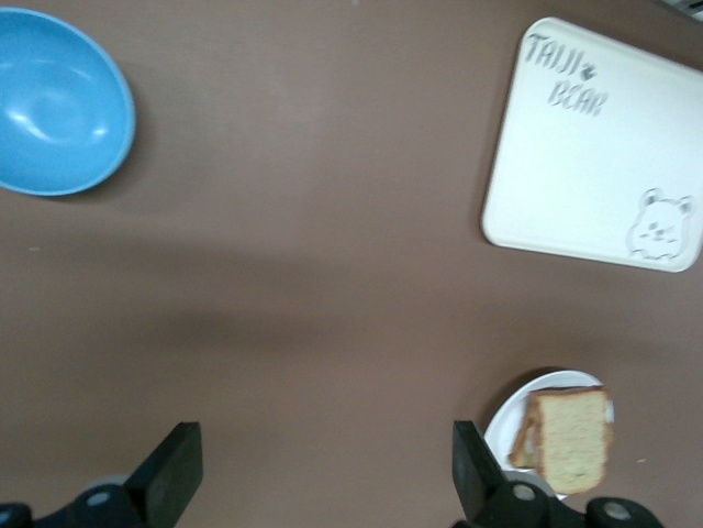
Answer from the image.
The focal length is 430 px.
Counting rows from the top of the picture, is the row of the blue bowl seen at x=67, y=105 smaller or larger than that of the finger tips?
smaller

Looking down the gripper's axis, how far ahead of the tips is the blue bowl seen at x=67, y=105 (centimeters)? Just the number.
21.2

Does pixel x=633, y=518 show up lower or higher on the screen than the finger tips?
lower

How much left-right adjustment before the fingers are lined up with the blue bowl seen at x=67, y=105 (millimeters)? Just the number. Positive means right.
-235

